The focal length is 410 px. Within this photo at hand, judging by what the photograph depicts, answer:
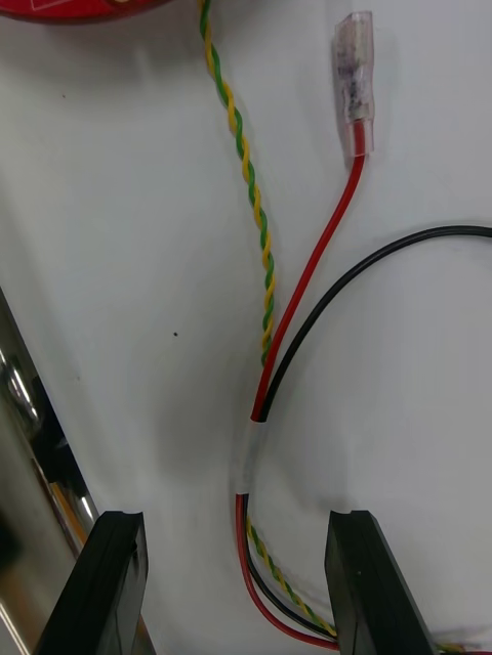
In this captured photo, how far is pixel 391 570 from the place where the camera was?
82mm

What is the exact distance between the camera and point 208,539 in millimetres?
119

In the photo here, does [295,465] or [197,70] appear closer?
[197,70]

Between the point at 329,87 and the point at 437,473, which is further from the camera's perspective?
the point at 437,473

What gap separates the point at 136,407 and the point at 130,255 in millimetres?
40

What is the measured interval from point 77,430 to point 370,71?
0.111 metres

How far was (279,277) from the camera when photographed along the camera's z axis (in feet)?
0.303

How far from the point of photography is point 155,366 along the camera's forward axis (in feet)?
0.338

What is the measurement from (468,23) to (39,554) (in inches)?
6.06

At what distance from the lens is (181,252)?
0.305 feet

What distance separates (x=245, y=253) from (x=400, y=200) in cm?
3.5

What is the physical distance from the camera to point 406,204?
8.5cm

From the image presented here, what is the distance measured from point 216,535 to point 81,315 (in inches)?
2.92

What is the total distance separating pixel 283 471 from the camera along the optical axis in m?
0.108

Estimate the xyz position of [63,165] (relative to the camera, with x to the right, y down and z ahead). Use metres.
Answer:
(-0.039, -0.036, 0.090)

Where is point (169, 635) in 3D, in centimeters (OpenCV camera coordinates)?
(-2.3, 10.3, 13.4)

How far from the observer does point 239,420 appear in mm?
105

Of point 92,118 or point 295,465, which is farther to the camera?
point 295,465

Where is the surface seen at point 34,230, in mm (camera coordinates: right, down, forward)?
(-48, -23, 95)

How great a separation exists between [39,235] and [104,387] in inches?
1.61

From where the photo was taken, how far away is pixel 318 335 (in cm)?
9.6
